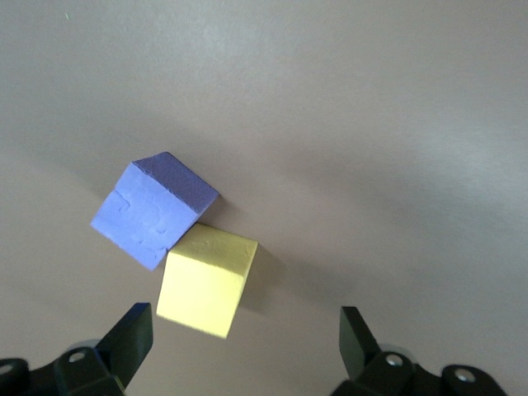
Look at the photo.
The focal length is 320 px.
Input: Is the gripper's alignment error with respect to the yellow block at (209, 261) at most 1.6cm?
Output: Nope.
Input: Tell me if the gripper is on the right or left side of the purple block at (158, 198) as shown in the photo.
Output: right
